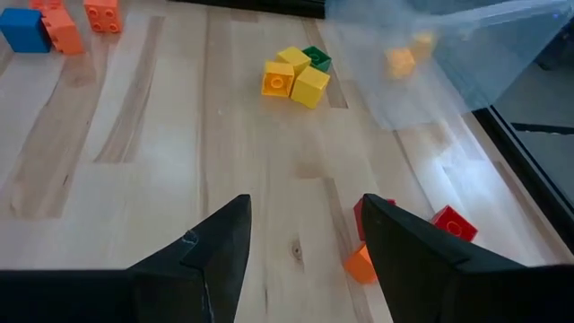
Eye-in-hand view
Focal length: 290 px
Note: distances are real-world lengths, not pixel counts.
**Question:** The point at column 336, row 300 from the point at column 343, row 130, distance?
**Answer:** 17.6cm.

**Question:** hey which is further back, the point at column 181, row 173 or the point at column 343, row 130
**Answer:** The point at column 343, row 130.

**Question:** The point at column 336, row 300 is how far from the camera?
**Answer:** 21.4cm.

**Question:** Who's farther from the camera here, the point at column 409, row 110 or the point at column 403, row 42?
**Answer:** The point at column 409, row 110.

**Question:** What's the distance to the point at column 492, row 247 from the camera position?
**Answer:** 26.9cm.

